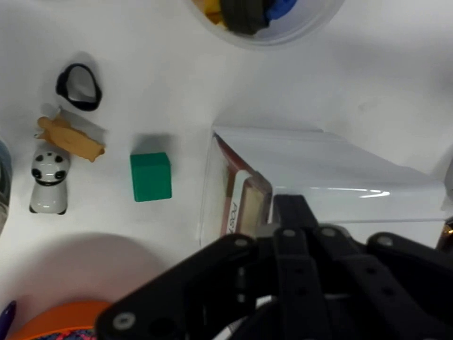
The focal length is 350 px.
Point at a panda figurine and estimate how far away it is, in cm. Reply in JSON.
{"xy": [51, 163], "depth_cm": 25.4}
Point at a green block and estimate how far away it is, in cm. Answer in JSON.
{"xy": [149, 164], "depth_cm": 27.0}
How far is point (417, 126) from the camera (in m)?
0.363
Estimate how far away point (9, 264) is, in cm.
29.2
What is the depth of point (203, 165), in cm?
30.9
